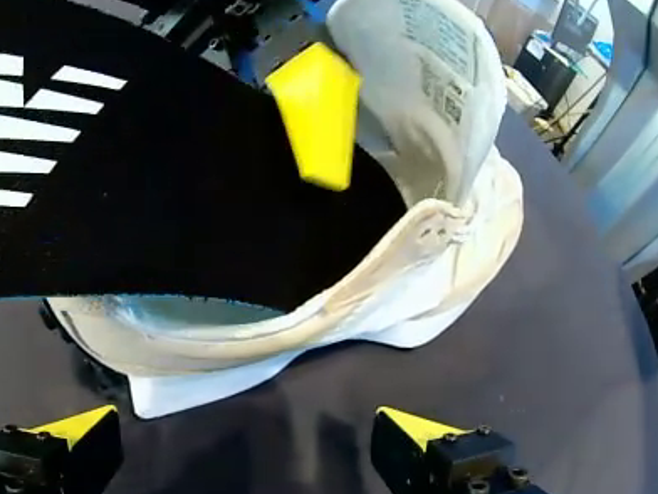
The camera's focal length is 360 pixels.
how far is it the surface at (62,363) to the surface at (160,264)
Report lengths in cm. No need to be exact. Around 14 cm.
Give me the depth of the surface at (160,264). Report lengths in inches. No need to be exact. Around 3 in.
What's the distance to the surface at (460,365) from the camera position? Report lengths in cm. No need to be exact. Around 21 cm.
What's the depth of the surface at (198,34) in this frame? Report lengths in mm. Around 125 mm.
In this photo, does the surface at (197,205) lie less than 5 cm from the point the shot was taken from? No.
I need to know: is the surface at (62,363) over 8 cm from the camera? Yes.
